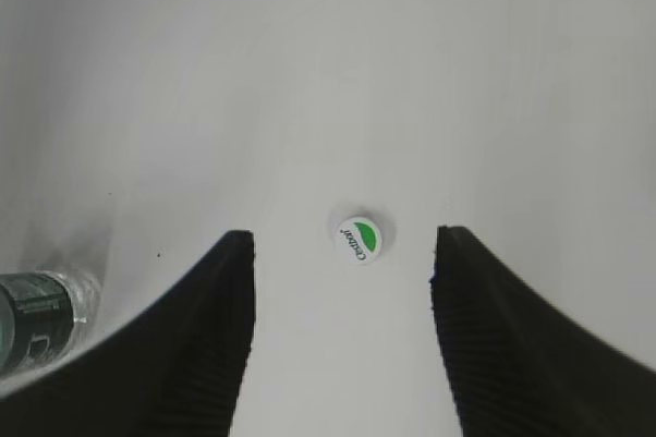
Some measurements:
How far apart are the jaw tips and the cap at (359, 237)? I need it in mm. 219 mm
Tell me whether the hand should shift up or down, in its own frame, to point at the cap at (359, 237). Down
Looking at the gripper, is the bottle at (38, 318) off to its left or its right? Left
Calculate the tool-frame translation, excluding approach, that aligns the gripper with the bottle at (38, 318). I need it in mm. 166 mm to the left and 130 mm down
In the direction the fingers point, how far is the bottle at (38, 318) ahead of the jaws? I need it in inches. 5 in
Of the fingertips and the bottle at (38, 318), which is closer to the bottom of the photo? The bottle at (38, 318)
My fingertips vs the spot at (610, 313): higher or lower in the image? Higher
